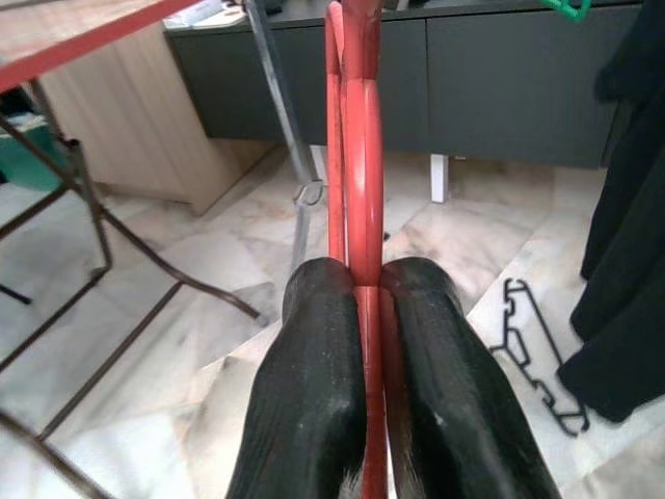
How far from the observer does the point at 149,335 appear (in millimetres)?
1067

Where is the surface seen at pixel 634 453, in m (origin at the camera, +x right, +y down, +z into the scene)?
(0.485, 0.336, 0.694)

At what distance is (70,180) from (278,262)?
1.742 ft

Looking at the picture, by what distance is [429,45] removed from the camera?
35.15 inches

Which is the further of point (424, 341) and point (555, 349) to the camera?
point (555, 349)

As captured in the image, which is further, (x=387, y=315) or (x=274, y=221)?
(x=274, y=221)

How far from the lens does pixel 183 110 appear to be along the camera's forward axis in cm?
128.9

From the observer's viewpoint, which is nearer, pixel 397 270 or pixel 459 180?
pixel 397 270

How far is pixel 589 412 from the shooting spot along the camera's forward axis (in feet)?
2.455

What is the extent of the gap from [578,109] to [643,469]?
2.147ft

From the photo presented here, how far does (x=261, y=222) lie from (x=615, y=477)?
1051mm

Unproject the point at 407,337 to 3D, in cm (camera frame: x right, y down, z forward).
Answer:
(1.1, 1.4, 6.9)

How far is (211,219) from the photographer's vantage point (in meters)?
1.396

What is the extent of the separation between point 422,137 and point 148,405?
34.74 inches

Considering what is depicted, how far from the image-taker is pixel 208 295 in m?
1.135

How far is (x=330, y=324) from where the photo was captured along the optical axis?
2.70 inches

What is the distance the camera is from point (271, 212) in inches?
53.76
